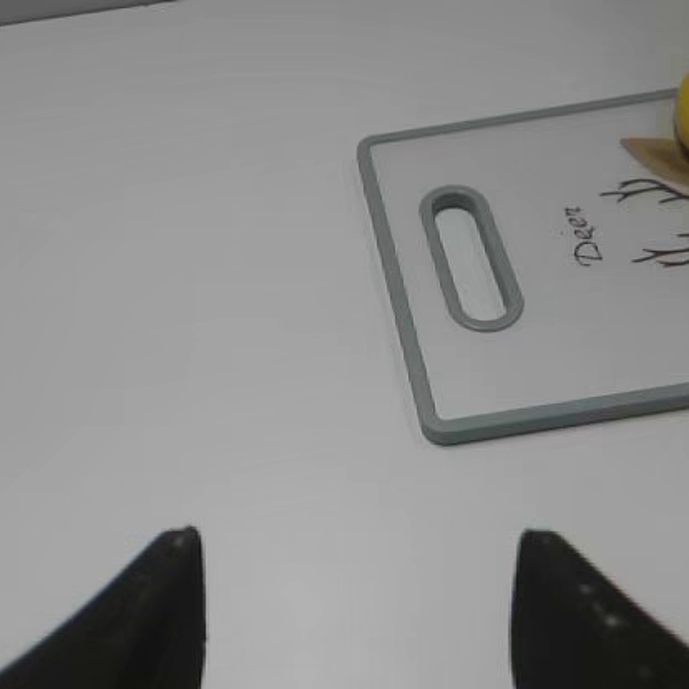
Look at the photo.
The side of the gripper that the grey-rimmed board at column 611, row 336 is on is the right.
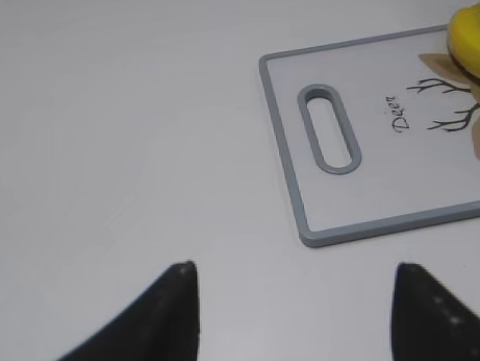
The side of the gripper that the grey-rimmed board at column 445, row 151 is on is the right.
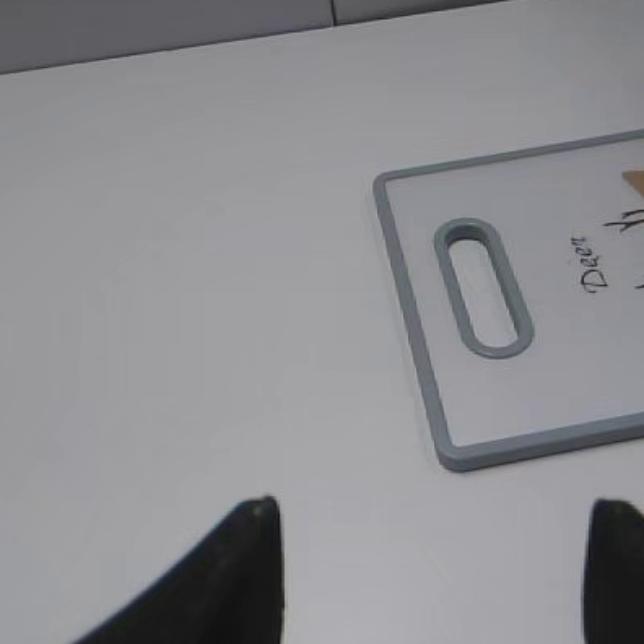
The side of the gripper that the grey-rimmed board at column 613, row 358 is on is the right.
